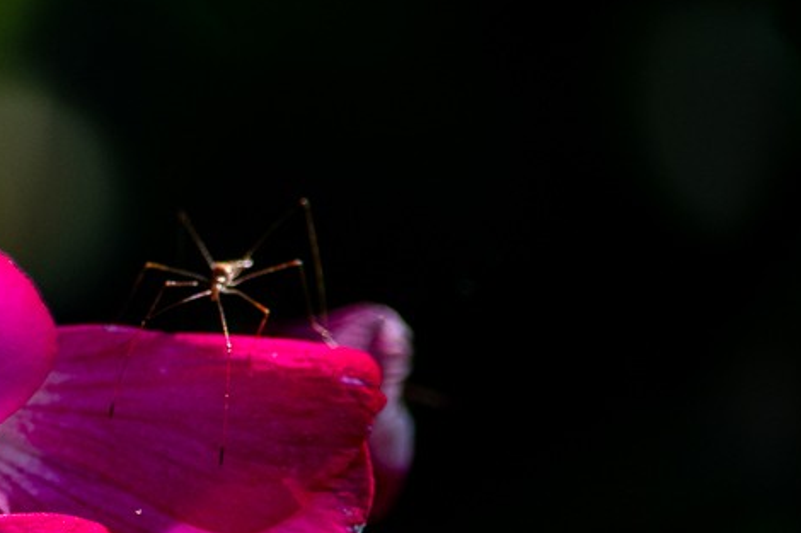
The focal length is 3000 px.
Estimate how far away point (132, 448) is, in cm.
16.9
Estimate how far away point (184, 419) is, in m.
0.168
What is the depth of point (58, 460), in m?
0.171
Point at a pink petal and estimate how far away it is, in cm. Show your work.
Pixel: (196, 470)
Opposite edges: (5, 423), (363, 515)
Size in the image = √((363 - 5)² + (515 - 423)²) = 370 px
Physical size ≈ 2.1 cm
Depth = focal length · physical size / size in the image = 3000 · 2.1 / 370 = 17.0 cm
